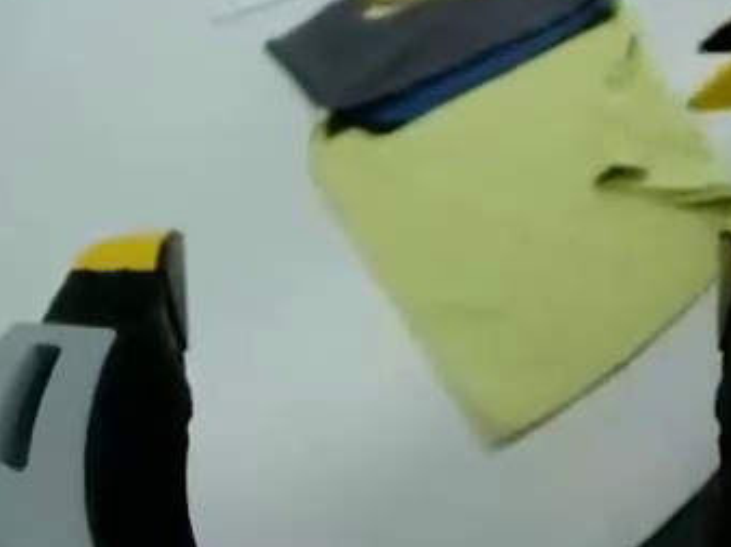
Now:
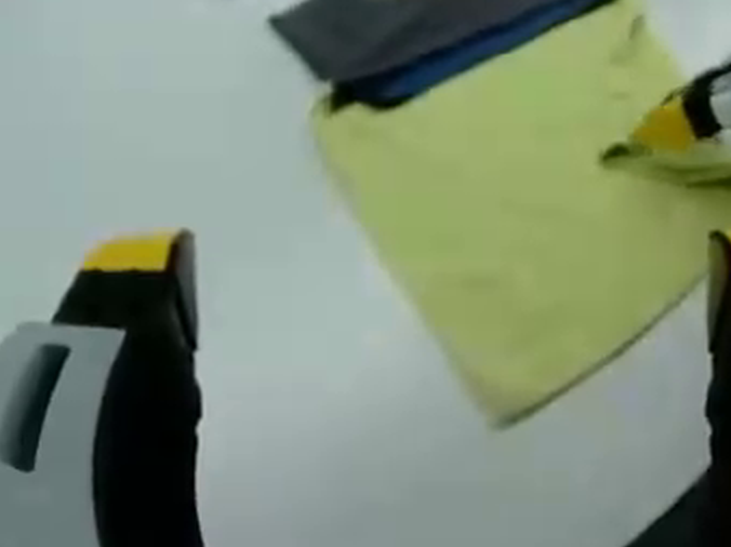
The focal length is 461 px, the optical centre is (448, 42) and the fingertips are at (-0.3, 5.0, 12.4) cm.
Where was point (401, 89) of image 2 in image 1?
[396, 114]
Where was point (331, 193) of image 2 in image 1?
[328, 220]
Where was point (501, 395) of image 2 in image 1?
[495, 417]
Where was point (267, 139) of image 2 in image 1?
[263, 165]
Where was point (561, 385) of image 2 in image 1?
[555, 406]
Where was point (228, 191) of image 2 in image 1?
[224, 215]
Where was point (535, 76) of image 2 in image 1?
[530, 99]
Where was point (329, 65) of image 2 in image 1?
[326, 91]
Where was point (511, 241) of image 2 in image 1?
[505, 265]
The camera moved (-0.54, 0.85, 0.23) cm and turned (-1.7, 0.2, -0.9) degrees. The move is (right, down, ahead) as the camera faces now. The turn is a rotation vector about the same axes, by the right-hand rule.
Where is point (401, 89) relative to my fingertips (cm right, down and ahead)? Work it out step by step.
In image 1: (396, 114)
Lens distortion: too large to triangulate
Depth ≈ 33.1 cm
Right of the camera = (x − centre x) × depth ÷ focal length = (401 − 448) × 33.1 ÷ 461 = -3.4 cm
Down from the camera = (y − centre y) × depth ÷ focal length = (89 − 42) × 33.1 ÷ 461 = 3.4 cm
From the fingertips = (right, down, depth) − fingertips = (-3.4, 3.4, 33.1) − (-0.3, 5.0, 12.4) = (-3.1, -1.6, 20.7) cm
Would closing now pinch that exact spot? no
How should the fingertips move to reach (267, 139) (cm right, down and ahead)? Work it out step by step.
In image 1: (263, 165)
Lens distortion: too large to triangulate
Depth ≈ 29.9 cm
Right of the camera ≈ -12.6 cm
Down from the camera ≈ 6.7 cm
From the fingertips = (right, down, depth) − fingertips = (-12.6, 6.7, 29.9) − (-0.3, 5.0, 12.4) = (-12.3, 1.7, 17.5) cm
Would closing now pinch that exact spot? no
